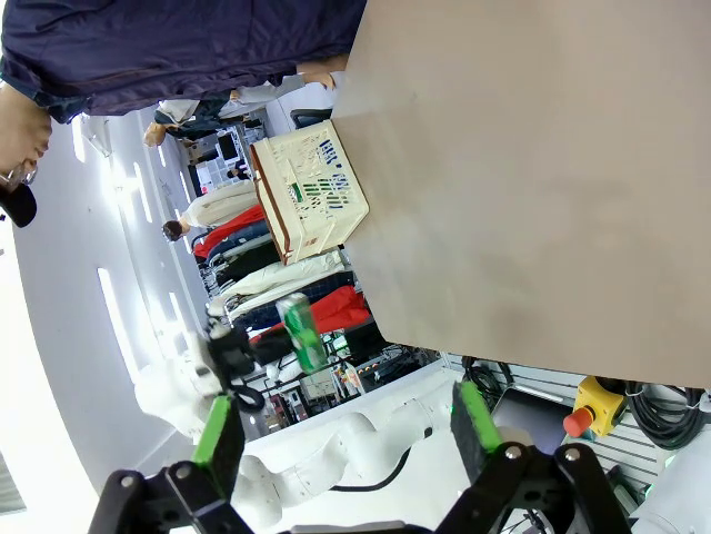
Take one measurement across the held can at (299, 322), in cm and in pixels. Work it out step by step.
Physical size ≈ 13.6 cm
Edges: (289, 296), (318, 370)
Apparent size = √((318 - 289)² + (370 - 296)²) = 79 px
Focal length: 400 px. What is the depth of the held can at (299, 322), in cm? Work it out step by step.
Distance from the camera = focal length × physical size / apparent size = 400 × 13.6 / 79 = 68.9 cm
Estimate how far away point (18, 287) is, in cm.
177.7
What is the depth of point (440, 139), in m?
0.52
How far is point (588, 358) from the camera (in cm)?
38.7
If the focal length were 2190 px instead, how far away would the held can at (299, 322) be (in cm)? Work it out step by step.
Distance from the camera = focal length × physical size / apparent size = 2190 × 13.6 / 79 = 377.0 cm
